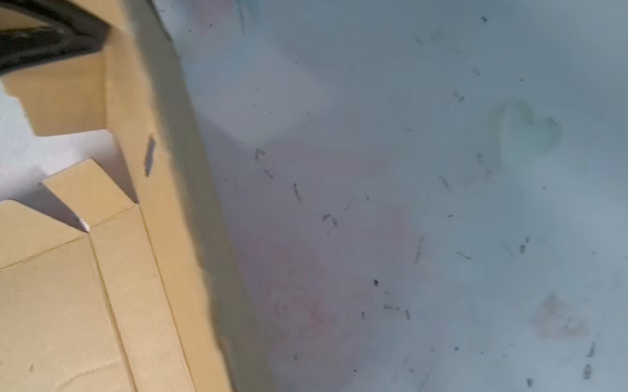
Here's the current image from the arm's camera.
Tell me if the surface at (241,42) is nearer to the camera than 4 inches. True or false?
false
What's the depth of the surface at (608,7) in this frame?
The camera sees the surface at (608,7) at a depth of 9.3 inches.
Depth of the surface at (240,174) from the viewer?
Seen from the camera, the surface at (240,174) lies at a depth of 8.8 inches.
